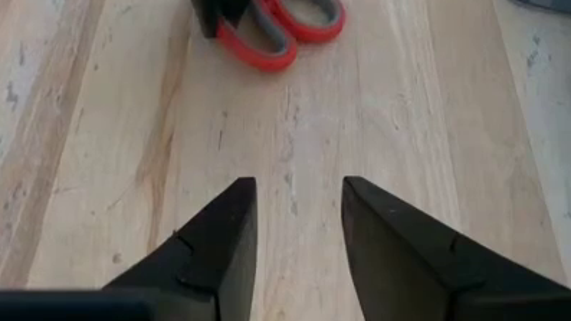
(1) The red-handled scissors — how far ahead of the fingertips along the approach axis in cm?
Solution: 16.0 centimeters
